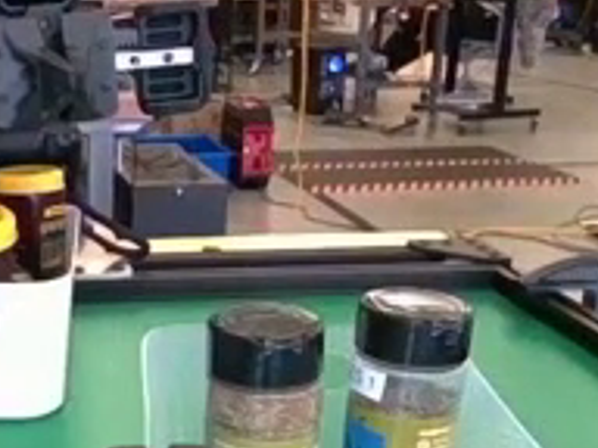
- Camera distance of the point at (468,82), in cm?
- 599.2 centimeters
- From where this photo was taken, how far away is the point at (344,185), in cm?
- 478.2 centimeters
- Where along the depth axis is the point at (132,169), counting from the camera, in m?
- 2.651 meters
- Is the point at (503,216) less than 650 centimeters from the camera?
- yes
